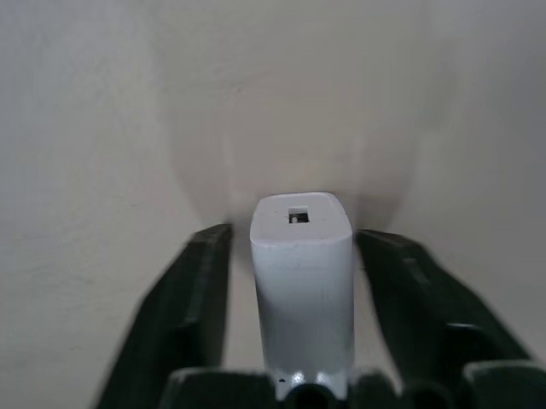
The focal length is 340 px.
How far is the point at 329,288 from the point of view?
0.264 ft

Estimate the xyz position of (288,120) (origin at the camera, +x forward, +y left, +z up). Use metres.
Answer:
(0.098, -0.006, 0.024)

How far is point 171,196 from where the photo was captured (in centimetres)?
10.7

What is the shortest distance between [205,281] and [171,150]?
4.7cm

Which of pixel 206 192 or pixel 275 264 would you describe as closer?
pixel 275 264

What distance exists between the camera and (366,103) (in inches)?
3.74

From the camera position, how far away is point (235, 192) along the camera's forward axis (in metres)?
0.11

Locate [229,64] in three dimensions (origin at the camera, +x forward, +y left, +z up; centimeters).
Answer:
(9.3, 1.1, 3.9)

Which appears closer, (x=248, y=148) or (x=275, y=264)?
(x=275, y=264)

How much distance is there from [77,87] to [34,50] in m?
0.01

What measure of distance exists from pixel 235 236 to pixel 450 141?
0.238 feet

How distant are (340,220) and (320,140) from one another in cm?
2.6

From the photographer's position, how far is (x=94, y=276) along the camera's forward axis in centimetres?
12.2

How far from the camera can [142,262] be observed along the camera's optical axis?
0.12m

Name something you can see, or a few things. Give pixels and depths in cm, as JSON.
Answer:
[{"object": "white charger", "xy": [302, 273], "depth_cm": 7.9}]

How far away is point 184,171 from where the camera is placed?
0.10m

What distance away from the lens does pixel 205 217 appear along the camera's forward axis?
11.0 centimetres

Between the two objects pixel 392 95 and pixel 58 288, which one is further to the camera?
pixel 58 288
